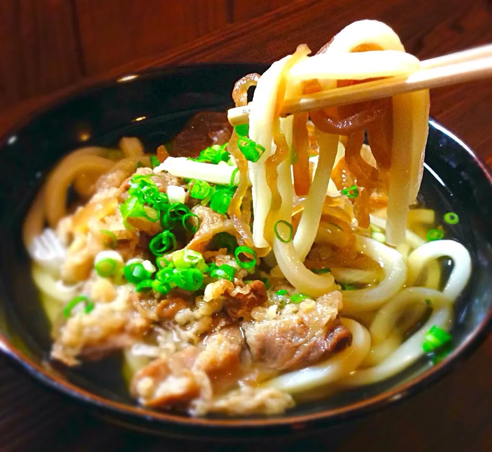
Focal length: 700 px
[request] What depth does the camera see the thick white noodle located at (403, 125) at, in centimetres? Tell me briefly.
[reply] 24.9 cm, roughly.
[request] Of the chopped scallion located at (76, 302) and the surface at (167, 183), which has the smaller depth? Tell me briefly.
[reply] The chopped scallion located at (76, 302) sits closer.
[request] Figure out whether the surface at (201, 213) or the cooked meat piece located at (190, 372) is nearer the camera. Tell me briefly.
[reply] The cooked meat piece located at (190, 372) is nearer the lens.
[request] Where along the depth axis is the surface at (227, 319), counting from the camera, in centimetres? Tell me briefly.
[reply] It's about 25.9 cm away.
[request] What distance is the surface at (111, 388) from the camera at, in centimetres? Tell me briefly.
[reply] Approximately 22.6 cm.
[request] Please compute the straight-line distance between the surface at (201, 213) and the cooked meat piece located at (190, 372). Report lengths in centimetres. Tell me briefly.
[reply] Around 6.6 cm.
